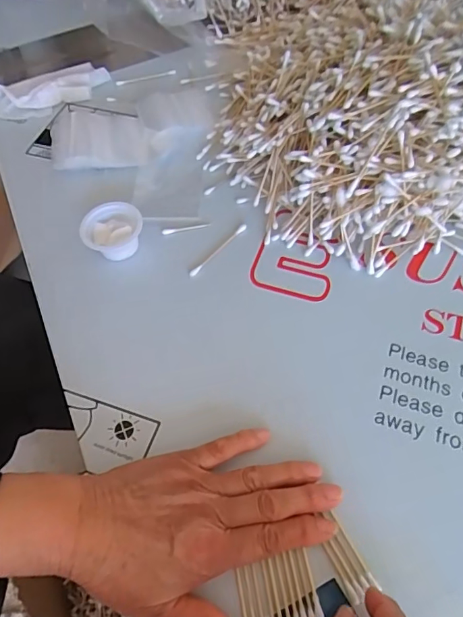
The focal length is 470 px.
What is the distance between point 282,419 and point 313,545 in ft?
0.282

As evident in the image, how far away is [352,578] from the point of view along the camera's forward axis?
0.937 ft

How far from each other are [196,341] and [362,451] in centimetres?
15.3

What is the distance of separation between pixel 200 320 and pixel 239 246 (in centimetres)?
7.9

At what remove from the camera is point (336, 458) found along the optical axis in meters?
0.327

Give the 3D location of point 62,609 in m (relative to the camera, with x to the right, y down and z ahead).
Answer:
(-0.224, 0.400, 0.618)

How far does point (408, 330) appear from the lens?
372 millimetres

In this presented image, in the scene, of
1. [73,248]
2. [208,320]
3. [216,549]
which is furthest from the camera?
[73,248]

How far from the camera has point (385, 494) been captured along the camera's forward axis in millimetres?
312

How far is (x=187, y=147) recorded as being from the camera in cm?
47.5

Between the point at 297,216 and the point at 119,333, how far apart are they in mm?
188

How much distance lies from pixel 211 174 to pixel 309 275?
0.152 m

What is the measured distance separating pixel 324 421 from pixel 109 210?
0.853 feet

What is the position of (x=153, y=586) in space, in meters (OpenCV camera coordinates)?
(-0.044, 0.158, 0.264)

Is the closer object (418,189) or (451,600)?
(451,600)

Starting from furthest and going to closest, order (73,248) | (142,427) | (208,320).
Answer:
(73,248) → (208,320) → (142,427)

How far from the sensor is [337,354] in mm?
364

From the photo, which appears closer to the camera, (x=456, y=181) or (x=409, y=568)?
(x=409, y=568)

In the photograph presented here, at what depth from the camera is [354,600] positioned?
280 mm

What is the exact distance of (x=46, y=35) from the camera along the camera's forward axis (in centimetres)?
63.3

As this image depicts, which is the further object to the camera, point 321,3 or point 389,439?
point 321,3

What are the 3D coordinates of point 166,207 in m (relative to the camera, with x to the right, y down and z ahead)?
(-0.063, -0.097, 0.447)

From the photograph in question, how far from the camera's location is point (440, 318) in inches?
14.75
